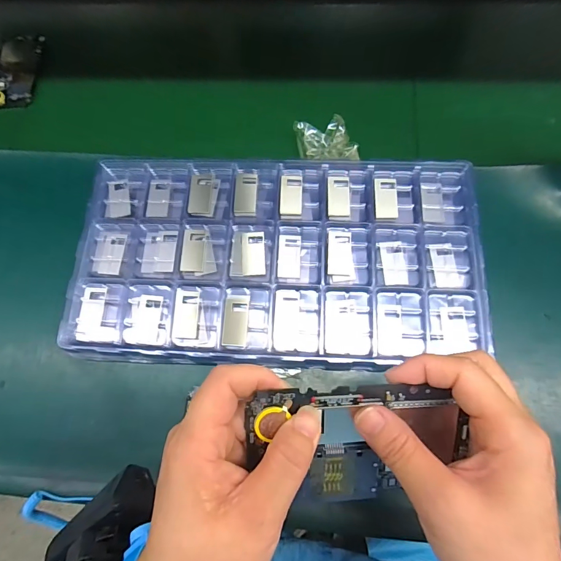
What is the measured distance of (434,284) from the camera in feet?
1.125

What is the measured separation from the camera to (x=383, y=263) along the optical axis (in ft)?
1.158

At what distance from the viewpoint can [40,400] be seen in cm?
34.9

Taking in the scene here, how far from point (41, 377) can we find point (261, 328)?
8.76 inches

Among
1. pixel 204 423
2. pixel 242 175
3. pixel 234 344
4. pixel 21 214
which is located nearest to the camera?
pixel 204 423

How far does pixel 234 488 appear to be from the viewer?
171mm

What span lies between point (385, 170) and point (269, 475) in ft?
1.023

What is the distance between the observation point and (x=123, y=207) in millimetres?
384

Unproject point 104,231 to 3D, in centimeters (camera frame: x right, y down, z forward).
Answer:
(-18.2, -5.1, 37.8)

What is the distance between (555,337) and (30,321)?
52.1cm

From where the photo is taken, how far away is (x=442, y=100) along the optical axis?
1.963ft

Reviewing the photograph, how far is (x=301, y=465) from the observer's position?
6.82 inches

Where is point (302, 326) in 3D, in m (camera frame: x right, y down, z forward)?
(0.020, 0.042, 0.335)

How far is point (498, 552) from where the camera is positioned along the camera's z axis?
0.483 ft

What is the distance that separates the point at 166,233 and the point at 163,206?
32 mm

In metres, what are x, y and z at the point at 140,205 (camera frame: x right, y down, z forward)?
(-0.146, -0.078, 0.382)

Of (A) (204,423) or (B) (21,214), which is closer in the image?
(A) (204,423)

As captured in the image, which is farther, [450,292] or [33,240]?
[33,240]

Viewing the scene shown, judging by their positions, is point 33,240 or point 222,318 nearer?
point 222,318

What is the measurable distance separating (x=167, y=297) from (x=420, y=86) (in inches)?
21.75

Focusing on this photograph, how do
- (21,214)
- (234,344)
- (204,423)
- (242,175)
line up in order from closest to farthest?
1. (204,423)
2. (234,344)
3. (242,175)
4. (21,214)

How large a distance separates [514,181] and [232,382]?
0.370 metres

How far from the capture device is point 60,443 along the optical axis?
0.335 m
